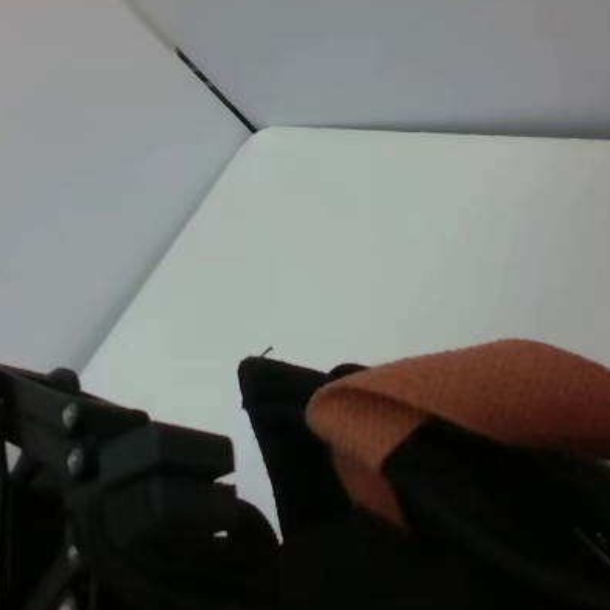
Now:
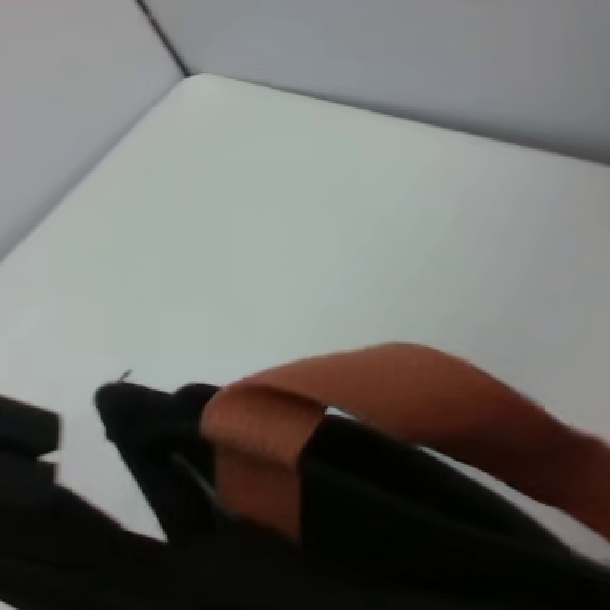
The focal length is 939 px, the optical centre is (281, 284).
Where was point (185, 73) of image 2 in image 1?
[252, 130]
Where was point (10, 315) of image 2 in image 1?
[113, 381]
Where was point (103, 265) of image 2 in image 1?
[190, 322]
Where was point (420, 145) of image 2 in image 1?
[471, 156]
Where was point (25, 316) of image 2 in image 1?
[127, 381]
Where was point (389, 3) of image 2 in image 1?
[410, 26]
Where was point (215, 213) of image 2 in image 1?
[286, 256]
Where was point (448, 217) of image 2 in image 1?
[502, 221]
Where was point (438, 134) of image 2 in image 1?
[486, 142]
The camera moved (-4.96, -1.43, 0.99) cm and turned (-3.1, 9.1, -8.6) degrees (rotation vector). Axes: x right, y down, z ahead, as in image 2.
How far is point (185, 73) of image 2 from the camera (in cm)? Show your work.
Match in image 1: (252, 130)
Lens distortion: small
Without the rotation = (252, 130) rotated by (3.1, -9.1, 8.6) degrees = (128, 60)
Shift in x = 128 - 185 = -57 px
Pixels from centre = 128 - 281 = -153 px
Depth = (focal length * move right - pixels from centre * move ahead) / shift = (939 * (-4.96) - (-153) * 0.99) / (-57) = (-4657.44 - (-151.47)) / (-57) = -4505.97 / (-57) = 79.1 cm
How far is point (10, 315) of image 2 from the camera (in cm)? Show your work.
Match in image 1: (113, 381)
Lens distortion: small
Without the rotation = (113, 381) rotated by (3.1, -9.1, 8.6) degrees = (-55, 294)
Shift in x = -55 - 10 = -65 px
Pixels from centre = -55 - 281 = -336 px
Depth = (focal length * move right - pixels from centre * move ahead) / shift = (939 * (-4.96) - (-336) * 0.99) / (-65) = (-4657.44 - (-332.64)) / (-65) = -4324.8 / (-65) = 66.5 cm
